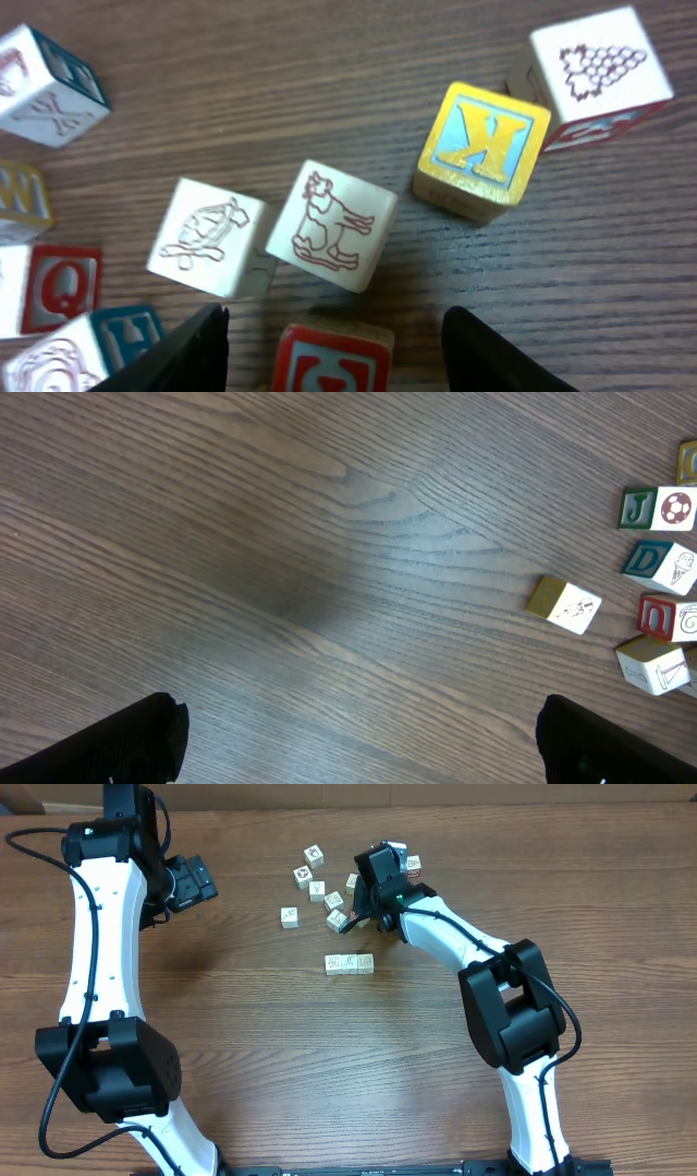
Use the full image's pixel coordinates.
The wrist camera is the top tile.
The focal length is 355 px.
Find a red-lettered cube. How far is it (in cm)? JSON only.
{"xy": [330, 365], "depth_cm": 9.1}
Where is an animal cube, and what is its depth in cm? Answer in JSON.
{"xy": [330, 227], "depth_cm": 10.0}
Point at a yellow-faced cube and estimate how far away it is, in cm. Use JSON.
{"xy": [482, 144], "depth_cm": 9.8}
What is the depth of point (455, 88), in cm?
10.3
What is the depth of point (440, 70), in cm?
13.8
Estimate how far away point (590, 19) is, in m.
0.102
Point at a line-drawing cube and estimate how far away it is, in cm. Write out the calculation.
Pixel: (207, 236)
Opposite edges: (162, 222), (273, 259)
Size in pixels = sqrt((273 - 162)^2 + (259 - 222)^2) = 117 px
Actual size ≈ 3.7 cm
Depth = focal length * actual size / size in pixels = 355 * 3.7 / 117 = 11.2 cm
